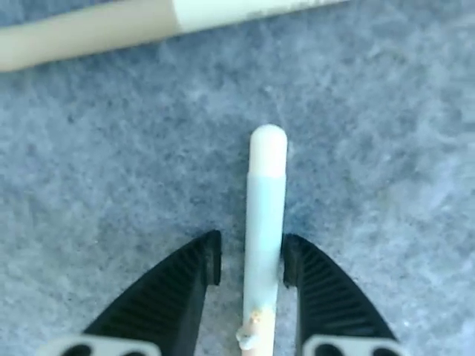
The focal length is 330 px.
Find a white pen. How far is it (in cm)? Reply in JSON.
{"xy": [266, 200], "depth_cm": 12.2}
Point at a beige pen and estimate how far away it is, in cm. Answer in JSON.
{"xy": [96, 30], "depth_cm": 10.5}
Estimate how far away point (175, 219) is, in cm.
13.4
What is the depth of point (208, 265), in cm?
11.6
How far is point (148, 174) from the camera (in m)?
0.128
